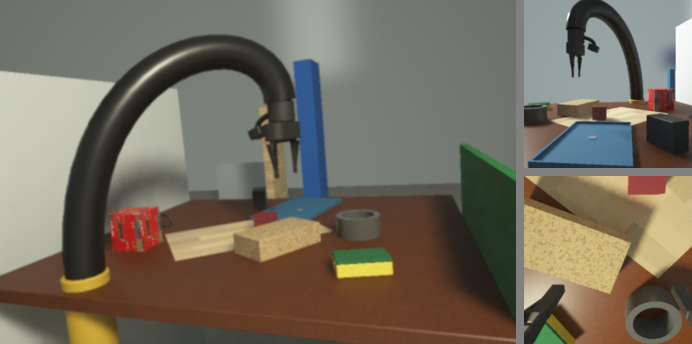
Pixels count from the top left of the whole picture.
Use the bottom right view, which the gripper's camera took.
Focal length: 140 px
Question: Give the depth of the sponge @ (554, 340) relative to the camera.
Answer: 32.1 centimetres.

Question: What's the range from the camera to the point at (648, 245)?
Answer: 25.2 centimetres.

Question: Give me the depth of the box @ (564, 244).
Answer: 21.6 centimetres.

